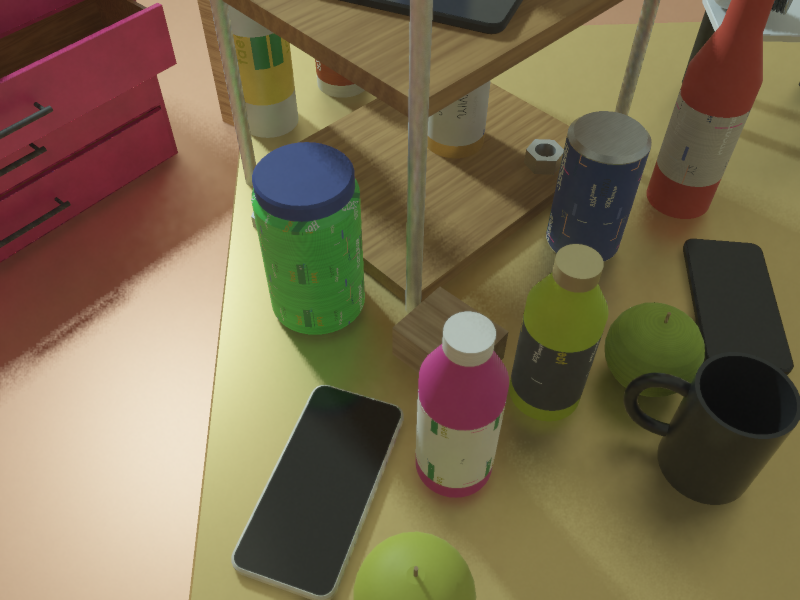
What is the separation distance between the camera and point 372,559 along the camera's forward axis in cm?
44.6

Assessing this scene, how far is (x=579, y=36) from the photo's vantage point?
3.016 feet

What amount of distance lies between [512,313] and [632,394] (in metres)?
0.144

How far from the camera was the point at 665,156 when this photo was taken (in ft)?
2.250

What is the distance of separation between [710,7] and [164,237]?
1.145m

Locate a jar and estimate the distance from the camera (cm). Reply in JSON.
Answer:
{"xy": [310, 236], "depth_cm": 53.1}

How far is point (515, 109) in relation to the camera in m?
0.798

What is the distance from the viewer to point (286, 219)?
20.65 inches

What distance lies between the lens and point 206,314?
1.434m

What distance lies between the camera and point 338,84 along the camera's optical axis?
824mm

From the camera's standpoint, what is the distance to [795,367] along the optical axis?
1.985 ft

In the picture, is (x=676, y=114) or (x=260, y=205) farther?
(x=676, y=114)

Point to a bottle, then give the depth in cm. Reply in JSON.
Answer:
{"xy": [559, 336], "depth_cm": 49.4}

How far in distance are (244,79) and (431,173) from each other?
0.205m

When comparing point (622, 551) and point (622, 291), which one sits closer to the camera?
point (622, 551)

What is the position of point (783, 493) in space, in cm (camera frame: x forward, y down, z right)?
(53.5, 13.6, 27.0)

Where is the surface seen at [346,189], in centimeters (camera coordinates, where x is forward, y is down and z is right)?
(52.8, -7.7, -3.7)

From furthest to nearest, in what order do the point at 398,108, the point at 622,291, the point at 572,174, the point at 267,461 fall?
the point at 622,291, the point at 572,174, the point at 267,461, the point at 398,108

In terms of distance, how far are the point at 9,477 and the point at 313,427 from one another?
2.906 feet
